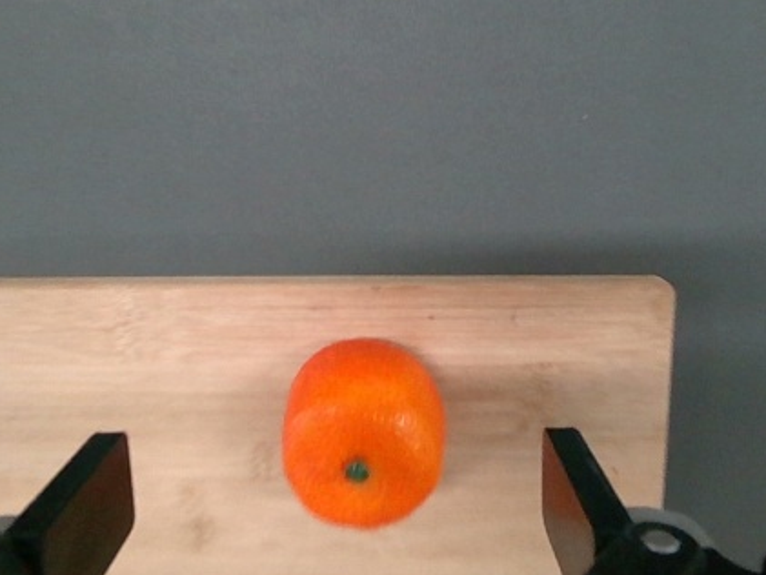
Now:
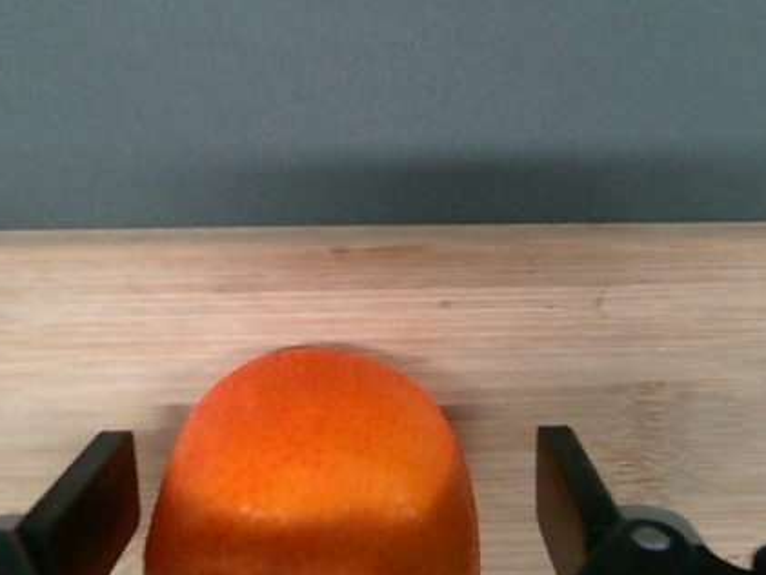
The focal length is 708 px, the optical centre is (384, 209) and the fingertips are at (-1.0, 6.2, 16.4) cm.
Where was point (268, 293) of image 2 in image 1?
[338, 310]
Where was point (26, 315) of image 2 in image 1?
[212, 321]
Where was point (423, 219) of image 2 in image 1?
[419, 271]
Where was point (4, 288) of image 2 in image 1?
[201, 306]
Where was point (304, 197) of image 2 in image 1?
[357, 259]
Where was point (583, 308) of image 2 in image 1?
[505, 321]
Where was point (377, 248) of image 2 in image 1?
[395, 287]
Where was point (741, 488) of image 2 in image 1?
[601, 426]
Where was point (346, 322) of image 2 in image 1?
[379, 327]
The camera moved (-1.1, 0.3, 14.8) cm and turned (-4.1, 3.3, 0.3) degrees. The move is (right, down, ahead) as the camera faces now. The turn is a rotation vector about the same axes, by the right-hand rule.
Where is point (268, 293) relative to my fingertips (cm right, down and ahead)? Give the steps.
In image 1: (338, 310)
Lens distortion: small
With the camera's turn undone = (338, 310) rotated by (4.1, -3.3, -0.3) degrees = (298, 259)
Disparity in y = 259 - 293 = -34 px
Pixels from centre = 259 - 209 = 50 px
Depth = (focal length * move down - pixels from centre * move ahead) / disparity = (708 * 0.3 - 50 * 14.8) / (-34) = (212.4 - 740) / (-34) = -527.6 / (-34) = 15.5 cm
Right of the camera = (x - centre x) * depth / focal length = (268 - 384) * 15.5 / 708 = -2.5 cm
Down from the camera = (y - centre y) * depth / focal length = (293 - 209) * 15.5 / 708 = 1.8 cm
From the fingertips = (right, down, depth) - fingertips = (-2.5, 1.8, 15.5) - (-1.0, 6.2, 16.4) = (-1.5, -4.4, -0.9) cm
If I closed now, would that point be between the fingertips? no
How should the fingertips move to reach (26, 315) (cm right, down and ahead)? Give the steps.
In image 1: (212, 321)
Lens distortion: small
With the camera's turn undone = (212, 321) rotated by (4.1, -3.3, -0.3) degrees = (170, 272)
Disparity in x = 170 - 26 = 144 px
Pixels from centre = 170 - 384 = -214 px
Depth = (focal length * move right - pixels from centre * move ahead) / disparity = (708 * (-1.1) - (-214) * 14.8) / 144 = (-778.8 - (-3167.2)) / 144 = 2388.4 / 144 = 16.6 cm
Right of the camera = (x - centre x) * depth / focal length = (26 - 384) * 16.6 / 708 = -8.4 cm
Down from the camera = (y - centre y) * depth / focal length = (315 - 209) * 16.6 / 708 = 2.5 cm
From the fingertips = (right, down, depth) - fingertips = (-8.4, 2.5, 16.6) - (-1.0, 6.2, 16.4) = (-7.4, -3.7, 0.2) cm
If I closed now, would that point be between the fingertips? no
